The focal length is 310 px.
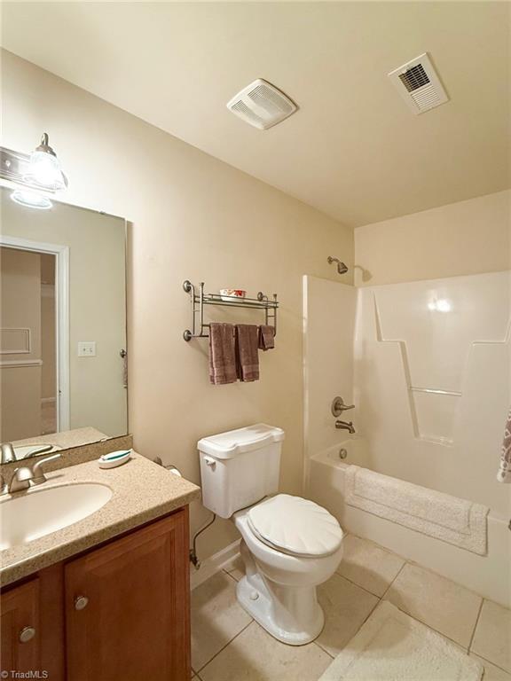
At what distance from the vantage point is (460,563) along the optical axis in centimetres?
170

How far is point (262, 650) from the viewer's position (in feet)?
4.48

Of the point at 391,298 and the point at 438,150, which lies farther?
the point at 391,298

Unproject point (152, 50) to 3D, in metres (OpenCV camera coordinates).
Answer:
(-0.39, -1.09, 1.16)

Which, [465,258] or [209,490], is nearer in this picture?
[209,490]

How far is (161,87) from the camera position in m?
1.32

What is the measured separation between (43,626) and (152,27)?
1.85 meters

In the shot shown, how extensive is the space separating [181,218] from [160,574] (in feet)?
5.17

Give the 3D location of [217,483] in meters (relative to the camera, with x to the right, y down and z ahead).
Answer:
(-0.20, 0.75, 1.61)

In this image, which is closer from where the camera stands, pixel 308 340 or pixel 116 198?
pixel 116 198

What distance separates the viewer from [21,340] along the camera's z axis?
3.88 ft

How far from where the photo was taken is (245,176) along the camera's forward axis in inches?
78.5

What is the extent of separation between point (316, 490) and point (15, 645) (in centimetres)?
194

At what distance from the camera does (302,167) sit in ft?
6.30

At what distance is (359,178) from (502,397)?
1785 mm

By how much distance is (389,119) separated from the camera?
1.50 metres

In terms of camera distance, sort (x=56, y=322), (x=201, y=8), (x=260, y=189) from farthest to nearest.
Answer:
1. (x=260, y=189)
2. (x=56, y=322)
3. (x=201, y=8)

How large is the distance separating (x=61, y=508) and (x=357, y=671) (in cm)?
136

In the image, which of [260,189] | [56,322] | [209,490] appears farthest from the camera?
[260,189]

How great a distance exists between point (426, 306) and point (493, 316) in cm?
45

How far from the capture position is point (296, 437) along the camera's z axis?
2.35 meters

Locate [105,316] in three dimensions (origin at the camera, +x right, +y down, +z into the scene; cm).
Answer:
(-68, -11, 140)

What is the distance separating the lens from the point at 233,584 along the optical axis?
5.66ft
